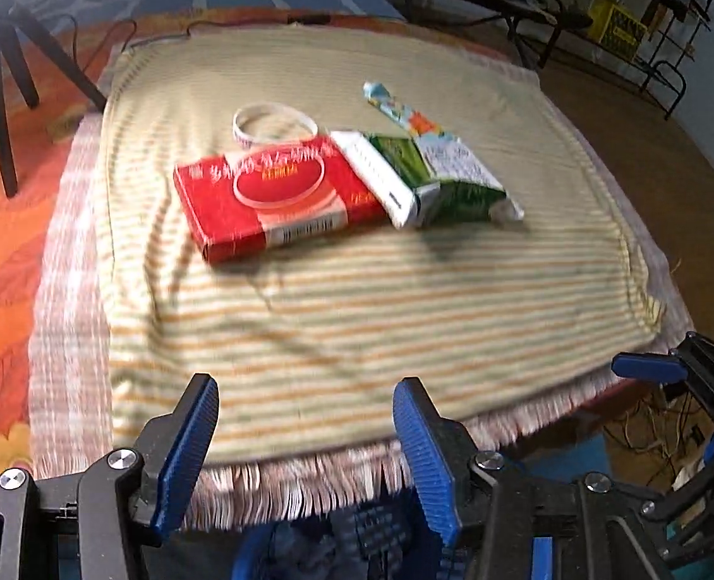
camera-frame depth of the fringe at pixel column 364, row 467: 20.0cm
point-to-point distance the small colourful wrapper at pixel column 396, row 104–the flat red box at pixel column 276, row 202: 19.8cm
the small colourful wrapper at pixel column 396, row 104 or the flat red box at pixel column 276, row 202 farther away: the small colourful wrapper
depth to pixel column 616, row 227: 37.0cm
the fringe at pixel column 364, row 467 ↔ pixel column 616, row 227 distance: 37.7cm
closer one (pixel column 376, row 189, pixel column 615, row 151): pixel column 376, row 189
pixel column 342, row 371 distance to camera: 22.2cm
